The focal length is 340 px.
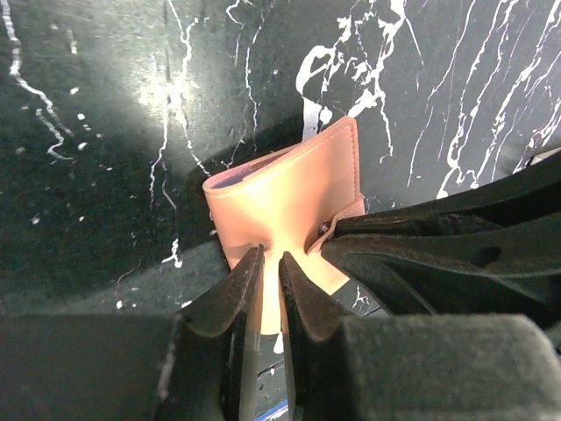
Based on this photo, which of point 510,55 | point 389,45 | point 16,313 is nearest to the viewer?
point 16,313

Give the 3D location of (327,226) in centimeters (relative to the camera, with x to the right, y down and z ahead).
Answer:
(2.6, 0.7, 16.9)

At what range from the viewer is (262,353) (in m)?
0.236

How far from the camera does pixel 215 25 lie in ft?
0.363

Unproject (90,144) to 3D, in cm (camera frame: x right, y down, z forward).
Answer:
(-5.8, -2.2, 10.8)

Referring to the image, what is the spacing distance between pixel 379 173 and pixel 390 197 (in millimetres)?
28

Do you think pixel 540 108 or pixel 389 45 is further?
pixel 540 108

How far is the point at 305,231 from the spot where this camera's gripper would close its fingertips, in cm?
2.2

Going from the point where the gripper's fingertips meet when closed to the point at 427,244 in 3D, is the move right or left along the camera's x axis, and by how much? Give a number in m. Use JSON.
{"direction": "right", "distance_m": 0.056}

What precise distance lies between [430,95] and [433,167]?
2.38 inches

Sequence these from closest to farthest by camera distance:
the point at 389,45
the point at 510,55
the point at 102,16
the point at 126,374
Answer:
the point at 126,374 → the point at 102,16 → the point at 389,45 → the point at 510,55

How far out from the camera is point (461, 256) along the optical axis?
10.7 centimetres

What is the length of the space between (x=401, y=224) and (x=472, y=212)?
1.12 inches

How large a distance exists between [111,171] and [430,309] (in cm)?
12.7

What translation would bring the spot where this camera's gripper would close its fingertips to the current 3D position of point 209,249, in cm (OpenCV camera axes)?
(-2.8, -0.2, 1.0)

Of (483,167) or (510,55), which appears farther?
(483,167)

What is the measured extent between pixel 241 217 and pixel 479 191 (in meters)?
0.091

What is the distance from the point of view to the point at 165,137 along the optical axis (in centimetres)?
12.1

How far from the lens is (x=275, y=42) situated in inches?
4.94

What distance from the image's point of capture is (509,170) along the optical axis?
1.051ft

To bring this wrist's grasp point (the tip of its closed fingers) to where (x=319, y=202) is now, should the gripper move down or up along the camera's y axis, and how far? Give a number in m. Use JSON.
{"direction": "up", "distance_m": 0.024}

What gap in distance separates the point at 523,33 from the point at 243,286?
24.3cm

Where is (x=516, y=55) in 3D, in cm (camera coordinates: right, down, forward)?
(16.0, -10.3, 22.3)

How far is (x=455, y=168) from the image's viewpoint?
256mm

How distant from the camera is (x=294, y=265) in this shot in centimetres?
12.2

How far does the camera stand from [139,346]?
0.032m

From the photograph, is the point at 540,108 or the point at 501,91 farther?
the point at 540,108
